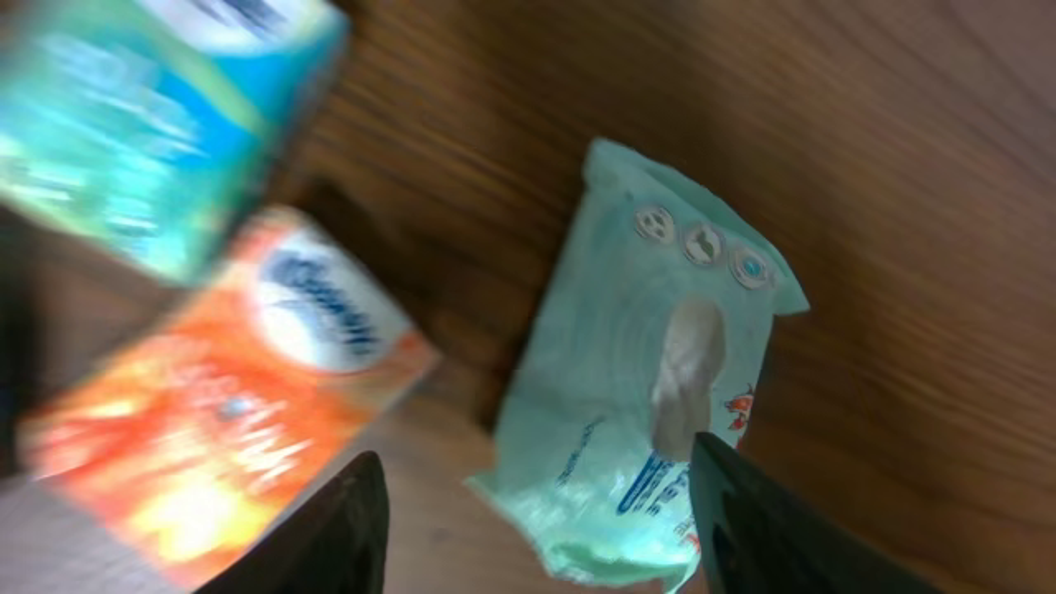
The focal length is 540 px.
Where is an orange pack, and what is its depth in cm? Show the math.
Location: (185, 444)
Endpoints: (161, 327), (305, 486)
Span in the image = sqrt((305 - 161)^2 + (486 - 327)^2) = 215 px
True span ≈ 4.7 cm
Distance = focal length * true span / span in the image = 540 * 4.7 / 215 = 11.8 cm
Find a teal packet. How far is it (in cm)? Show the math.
Location: (672, 286)
Endpoints: (531, 340), (746, 419)
Span in the image = sqrt((746 - 531)^2 + (419 - 340)^2) = 229 px
True span ≈ 6.3 cm
Distance = focal length * true span / span in the image = 540 * 6.3 / 229 = 14.9 cm
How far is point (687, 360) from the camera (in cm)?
13.9
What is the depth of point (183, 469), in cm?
11.3
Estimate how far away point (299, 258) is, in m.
0.123
